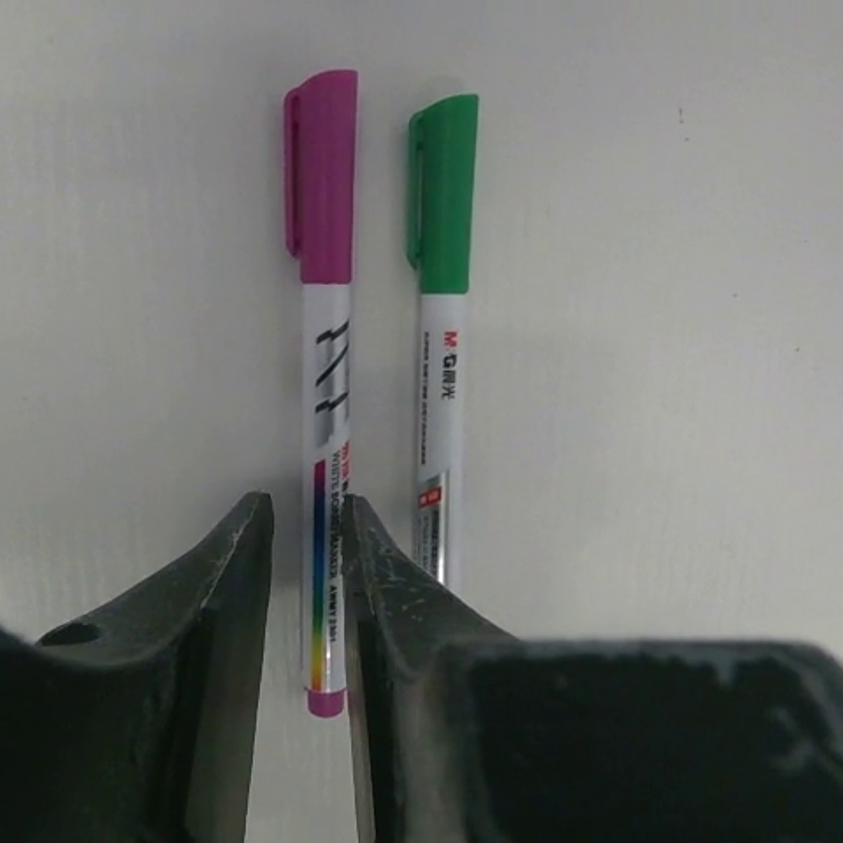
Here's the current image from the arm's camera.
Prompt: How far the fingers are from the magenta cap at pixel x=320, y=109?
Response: Roughly 0.083 m.

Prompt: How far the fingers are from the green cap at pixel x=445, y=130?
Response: Roughly 0.084 m.

